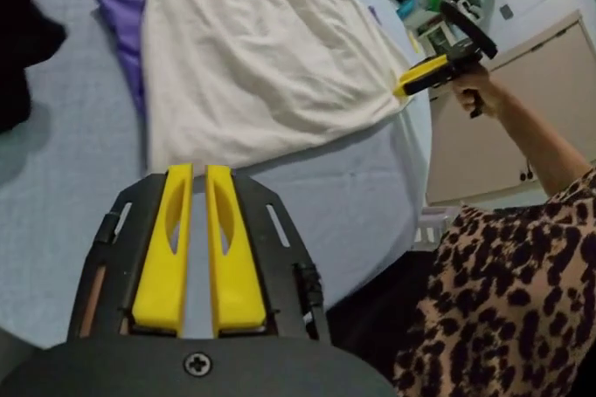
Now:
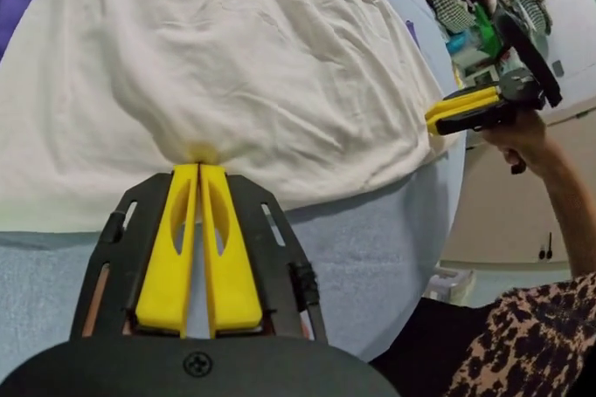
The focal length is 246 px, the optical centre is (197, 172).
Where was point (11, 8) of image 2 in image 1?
[124, 17]
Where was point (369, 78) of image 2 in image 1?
[360, 56]
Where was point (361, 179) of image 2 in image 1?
[369, 118]
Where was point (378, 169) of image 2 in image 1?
[376, 111]
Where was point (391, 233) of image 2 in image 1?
[393, 153]
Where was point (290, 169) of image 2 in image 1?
[335, 115]
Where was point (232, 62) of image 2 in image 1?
[291, 55]
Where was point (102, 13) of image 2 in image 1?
[205, 25]
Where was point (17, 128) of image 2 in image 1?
[182, 103]
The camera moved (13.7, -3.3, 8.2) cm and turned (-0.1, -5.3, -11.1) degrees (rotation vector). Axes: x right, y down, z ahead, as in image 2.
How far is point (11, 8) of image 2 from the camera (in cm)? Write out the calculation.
Same point in image 1: (124, 17)
Lens distortion: too large to triangulate
Estimated depth ≈ 14.7 cm
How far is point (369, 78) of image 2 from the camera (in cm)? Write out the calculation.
Same point in image 1: (360, 56)
Lens distortion: too large to triangulate
Estimated depth ≈ 20.2 cm
